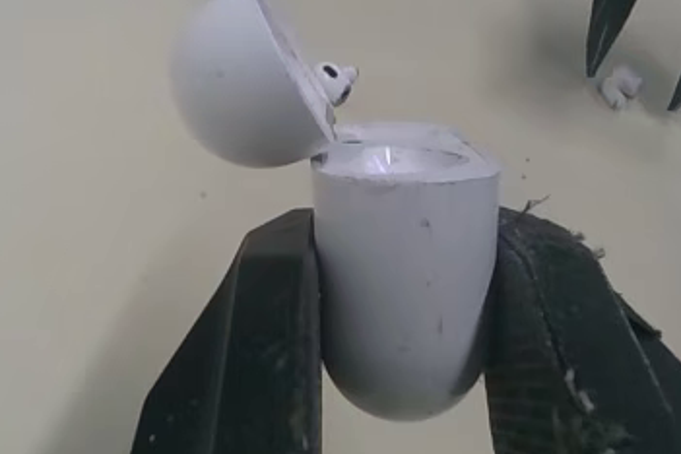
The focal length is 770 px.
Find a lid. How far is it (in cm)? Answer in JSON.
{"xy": [253, 103], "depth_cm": 8.0}
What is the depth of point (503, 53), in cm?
39.6
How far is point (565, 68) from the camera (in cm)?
39.5
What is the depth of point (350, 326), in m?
0.08
